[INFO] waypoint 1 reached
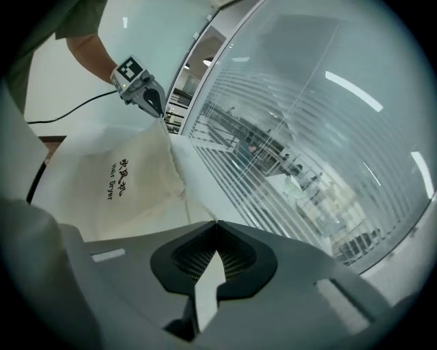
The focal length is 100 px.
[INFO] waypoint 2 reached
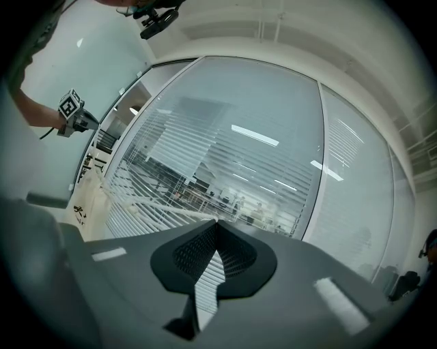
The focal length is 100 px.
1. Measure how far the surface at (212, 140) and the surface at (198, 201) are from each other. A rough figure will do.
267 millimetres
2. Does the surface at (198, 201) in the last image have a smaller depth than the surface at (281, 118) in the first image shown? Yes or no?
no
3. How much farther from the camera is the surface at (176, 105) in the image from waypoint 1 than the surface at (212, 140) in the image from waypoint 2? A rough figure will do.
1144 millimetres
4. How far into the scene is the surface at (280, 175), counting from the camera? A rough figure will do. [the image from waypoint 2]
362 millimetres
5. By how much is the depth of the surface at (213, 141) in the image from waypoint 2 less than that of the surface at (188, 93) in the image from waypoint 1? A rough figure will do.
1087 millimetres
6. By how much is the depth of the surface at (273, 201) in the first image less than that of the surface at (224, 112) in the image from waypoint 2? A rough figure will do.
161 millimetres
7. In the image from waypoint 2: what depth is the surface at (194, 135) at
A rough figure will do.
474 millimetres
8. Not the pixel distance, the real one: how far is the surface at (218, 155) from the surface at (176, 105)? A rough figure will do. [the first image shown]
1743 millimetres
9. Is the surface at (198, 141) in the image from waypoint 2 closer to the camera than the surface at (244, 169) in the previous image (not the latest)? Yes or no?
no
